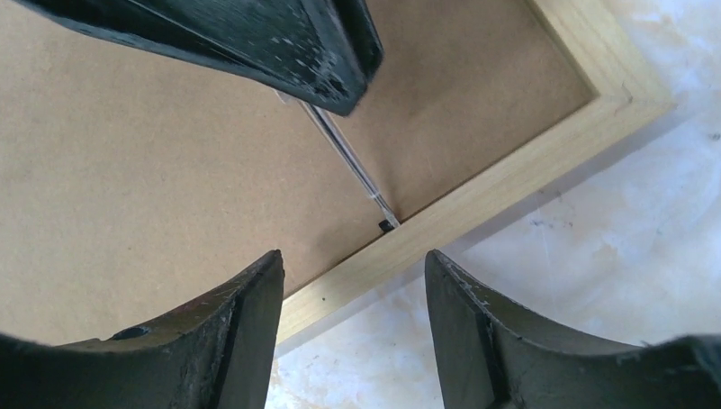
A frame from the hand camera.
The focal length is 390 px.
The camera sees the point at 587,231 at a depth of 144 mm.
Seen from the camera, the point at 68,190 lies at a depth of 215 mm.
The point at 294,310 is farther from the camera than the point at 310,76 by 74 mm.
Relative to the camera, the point at 526,274 sits at a depth of 153 mm.
